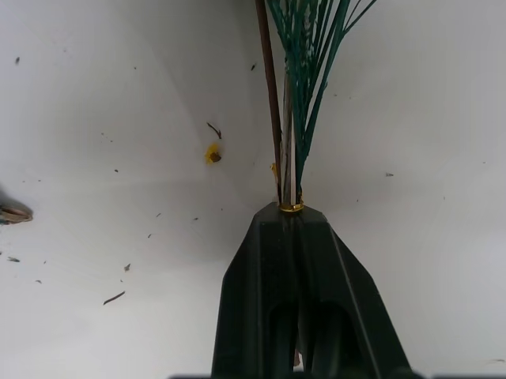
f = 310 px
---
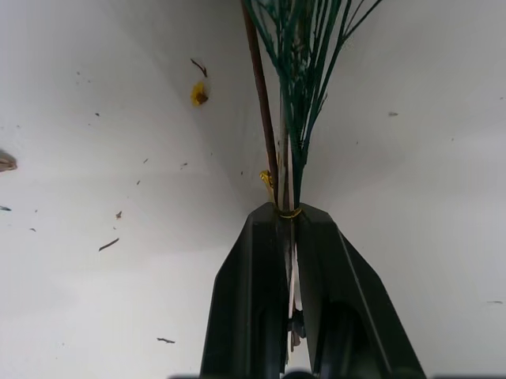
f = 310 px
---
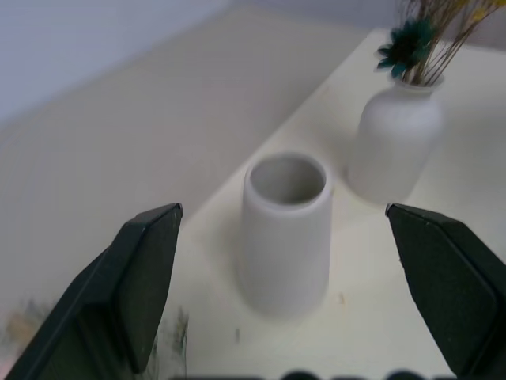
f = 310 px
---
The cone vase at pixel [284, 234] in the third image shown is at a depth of 193mm.
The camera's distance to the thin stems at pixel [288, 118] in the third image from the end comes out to 87mm.
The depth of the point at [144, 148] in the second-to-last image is 101mm.
